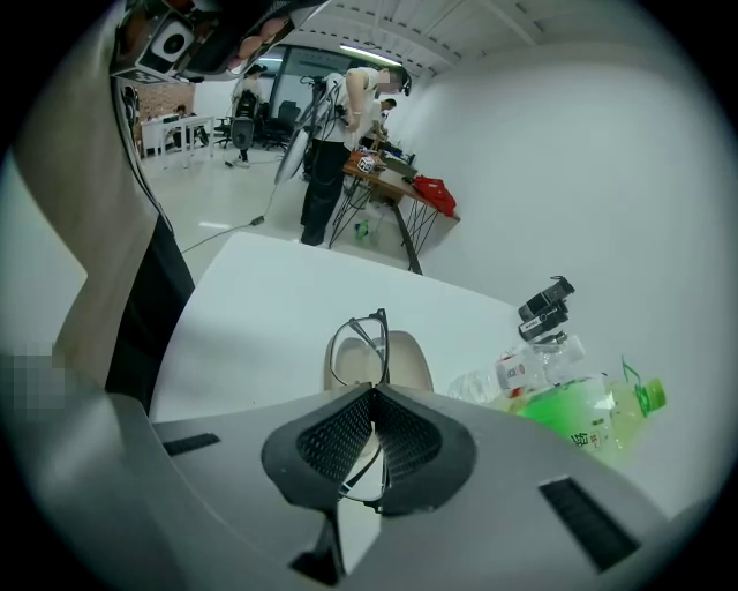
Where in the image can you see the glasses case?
(405,360)

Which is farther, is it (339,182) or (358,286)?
(339,182)

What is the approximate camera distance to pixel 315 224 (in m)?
1.306

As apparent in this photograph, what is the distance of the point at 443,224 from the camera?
150.7cm

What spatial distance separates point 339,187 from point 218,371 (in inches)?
52.71

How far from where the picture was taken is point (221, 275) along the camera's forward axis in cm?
25.1

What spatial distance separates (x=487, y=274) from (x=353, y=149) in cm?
127.9

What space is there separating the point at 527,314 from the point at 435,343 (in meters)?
0.581

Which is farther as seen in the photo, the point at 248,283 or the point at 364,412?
the point at 248,283

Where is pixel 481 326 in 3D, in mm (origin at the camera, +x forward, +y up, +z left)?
(463, -74, -314)

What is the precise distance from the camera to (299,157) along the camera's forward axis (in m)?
0.906

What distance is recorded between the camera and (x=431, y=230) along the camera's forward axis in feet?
5.462

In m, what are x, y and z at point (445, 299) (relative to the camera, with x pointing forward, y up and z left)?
(0.463, 0.003, -0.198)

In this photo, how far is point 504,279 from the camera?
90.0 centimetres

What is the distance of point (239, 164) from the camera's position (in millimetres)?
1867

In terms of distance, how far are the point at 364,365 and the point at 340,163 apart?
4.167 feet

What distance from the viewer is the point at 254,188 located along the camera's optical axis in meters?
1.645

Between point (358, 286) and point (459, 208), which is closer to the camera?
point (358, 286)
